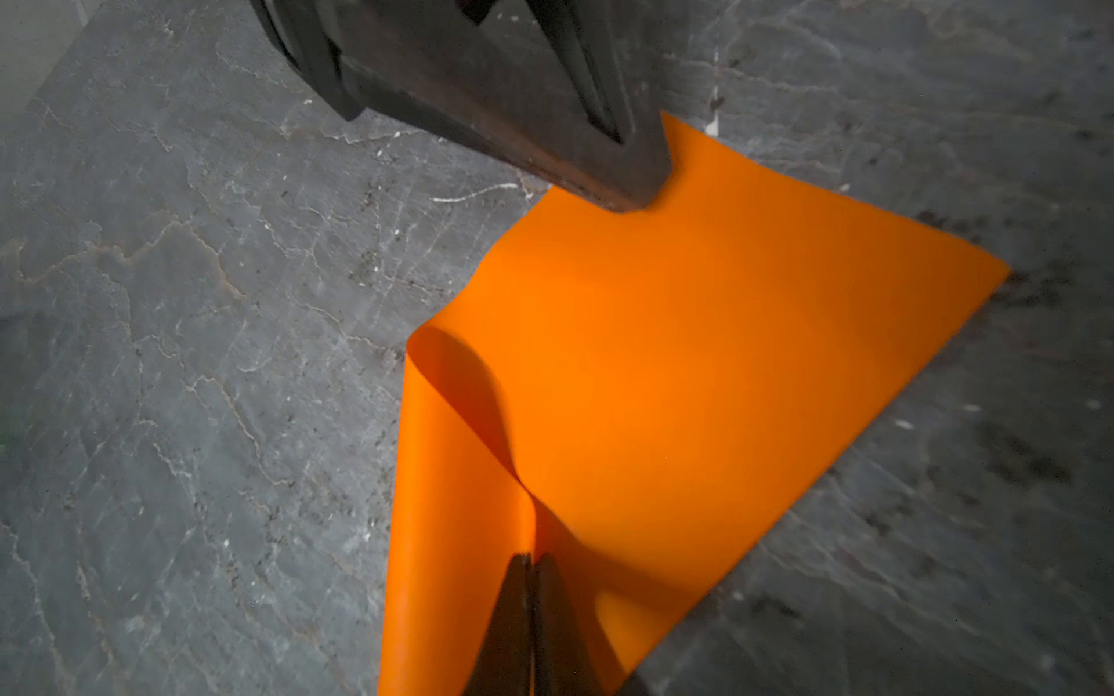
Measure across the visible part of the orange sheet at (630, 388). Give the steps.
True span ≈ 15.3 cm
Edges: (381, 651), (819, 189)
Apparent span = √((819 - 381)² + (651 - 189)²) = 637 px
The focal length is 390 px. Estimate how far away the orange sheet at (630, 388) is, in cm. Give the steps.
Depth = focal length · true span / apparent span = 390 · 15.3 / 637 = 9.4 cm
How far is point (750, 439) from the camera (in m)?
0.087
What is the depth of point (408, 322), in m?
0.131
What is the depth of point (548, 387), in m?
0.107
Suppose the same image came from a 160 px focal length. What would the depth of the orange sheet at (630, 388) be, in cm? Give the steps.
Depth = focal length · true span / apparent span = 160 · 15.3 / 637 = 3.8 cm
